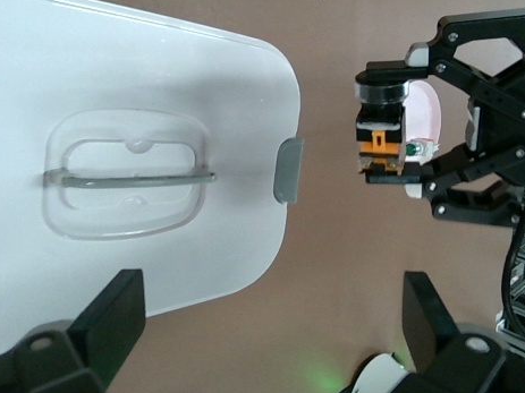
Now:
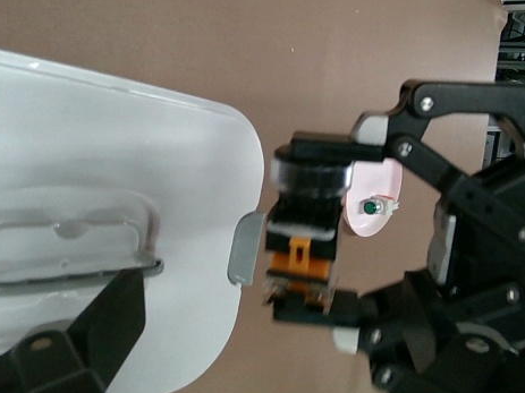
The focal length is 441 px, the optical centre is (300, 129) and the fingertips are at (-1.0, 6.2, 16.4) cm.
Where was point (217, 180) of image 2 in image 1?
[260, 108]
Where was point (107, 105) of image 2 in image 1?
[161, 40]
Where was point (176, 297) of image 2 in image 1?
[230, 210]
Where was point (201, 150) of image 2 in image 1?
[245, 80]
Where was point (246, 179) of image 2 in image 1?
[285, 109]
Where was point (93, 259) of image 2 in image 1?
[159, 171]
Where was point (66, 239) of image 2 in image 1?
[135, 154]
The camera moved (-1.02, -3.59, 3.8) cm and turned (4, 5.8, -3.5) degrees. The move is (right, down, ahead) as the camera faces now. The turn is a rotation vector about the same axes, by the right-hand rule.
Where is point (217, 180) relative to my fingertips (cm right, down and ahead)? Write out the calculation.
In image 1: (260, 108)
Lens distortion: small
Corrected for the turn = (260, 108) rotated by (-4, -5.8, 3.5) degrees = (215, 135)
Parallax in y = 135 - 180 = -45 px
Pixels from centre = 135 - 129 = 6 px
Depth = (focal length × move down - pixels from centre × move ahead) / parallax = (441 × (-3.59) - 6 × 3.8) / (-45) = (-1583.19 - 22.8) / (-45) = -1605.99 / (-45) = 35.7 cm
Right of the camera = (x - centre x) × depth / focal length = (217 - 300) × 35.7 / 441 = -6.7 cm
Down from the camera = (y - centre y) × depth / focal length = (180 - 129) × 35.7 / 441 = 4.1 cm
Offset = (right, down, depth) - fingertips = (-6.7, 4.1, 35.7) - (-1.0, 6.2, 16.4) = (-5.7, -2.1, 19.3) cm
Is that point where the fingertips would close? no
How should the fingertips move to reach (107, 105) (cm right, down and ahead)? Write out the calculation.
In image 1: (161, 40)
Lens distortion: small
Corrected for the turn = (161, 40) rotated by (-4, -5.8, 3.5) degrees = (117, 59)
Parallax in y = 59 - 105 = -46 px
Pixels from centre = 59 - 129 = -70 px
Depth = (focal length × move down - pixels from centre × move ahead) / parallax = (441 × (-3.59) - (-70) × 3.8) / (-46) = (-1583.19 - (-266)) / (-46) = -1317.19 / (-46) = 28.6 cm
Right of the camera = (x - centre x) × depth / focal length = (107 - 300) × 28.6 / 441 = -12.5 cm
Down from the camera = (y - centre y) × depth / focal length = (105 - 129) × 28.6 / 441 = -1.6 cm
Offset = (right, down, depth) - fingertips = (-12.5, -1.6, 28.6) - (-1.0, 6.2, 16.4) = (-11.5, -7.8, 12.2) cm
Is that point where the fingertips would close? no
